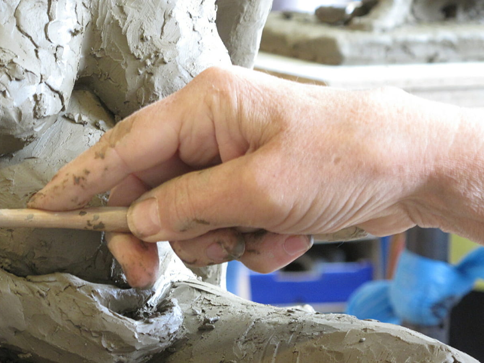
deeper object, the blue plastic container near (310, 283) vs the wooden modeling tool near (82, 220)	The blue plastic container.
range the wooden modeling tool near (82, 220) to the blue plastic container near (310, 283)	24.5 in.
